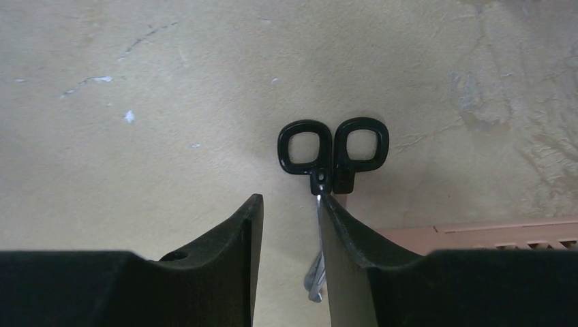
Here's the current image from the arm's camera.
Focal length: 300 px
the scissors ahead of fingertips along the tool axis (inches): 1.2
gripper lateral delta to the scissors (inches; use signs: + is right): +1.0
